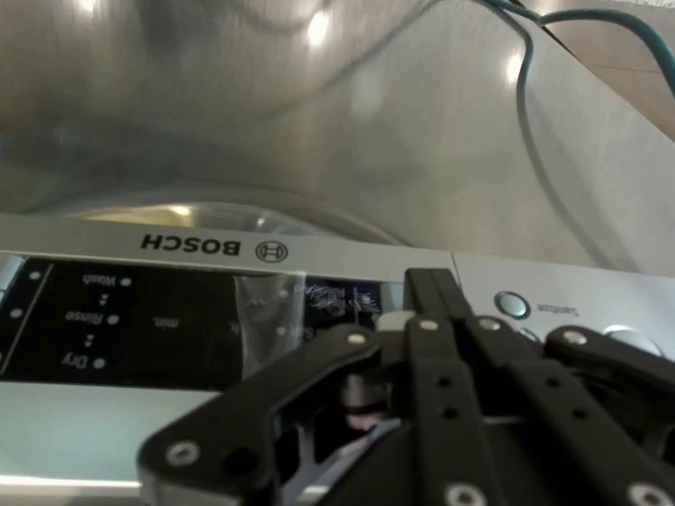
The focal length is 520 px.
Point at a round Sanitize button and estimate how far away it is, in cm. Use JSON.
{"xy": [512, 303], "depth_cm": 18.7}
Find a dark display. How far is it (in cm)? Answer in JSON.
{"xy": [160, 330], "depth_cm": 16.0}
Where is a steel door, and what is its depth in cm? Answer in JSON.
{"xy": [315, 147], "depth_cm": 29.7}
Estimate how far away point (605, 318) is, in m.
0.190
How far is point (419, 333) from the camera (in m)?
0.124
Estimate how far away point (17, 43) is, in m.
0.356
